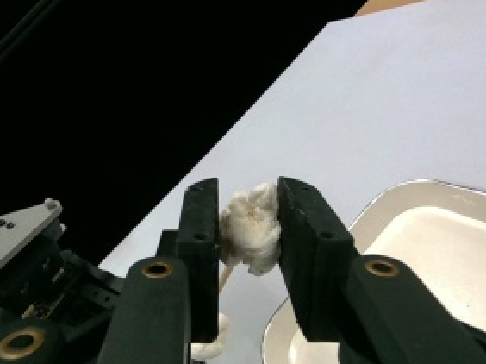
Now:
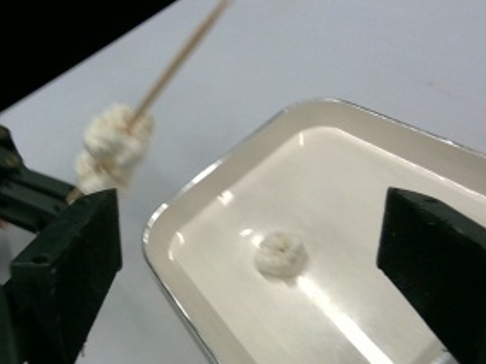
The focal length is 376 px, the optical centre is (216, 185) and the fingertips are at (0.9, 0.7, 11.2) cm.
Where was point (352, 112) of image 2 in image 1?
[446, 191]
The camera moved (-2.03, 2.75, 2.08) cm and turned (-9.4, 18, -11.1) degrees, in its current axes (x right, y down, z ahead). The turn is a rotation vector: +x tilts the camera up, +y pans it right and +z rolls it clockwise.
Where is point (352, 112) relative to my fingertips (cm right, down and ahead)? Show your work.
In image 1: (446, 191)
Lens distortion: small
Without the rotation = (446, 191) rotated by (9.4, -18, 11.1) degrees = (308, 160)
Shift in y = 160 − 112 = 48 px
Pixels from centre = 160 − 185 = -25 px
Depth = (focal length × move down − pixels from centre × move ahead) ÷ shift = (376 × 2.75 − (-25) × 2.08) ÷ 48 = (1034 − (-52)) ÷ 48 = 1086 ÷ 48 = 22.6 cm
Right of the camera = (x − centre x) × depth ÷ focal length = (352 − 216) × 22.6 ÷ 376 = 8.2 cm
Down from the camera = (y − centre y) × depth ÷ focal length = (112 − 185) × 22.6 ÷ 376 = -4.4 cm
From the fingertips = (right, down, depth) − fingertips = (8.2, -4.4, 22.6) − (0.9, 0.7, 11.2) = (7.3, -5.1, 11.4) cm
Between the fingers? no
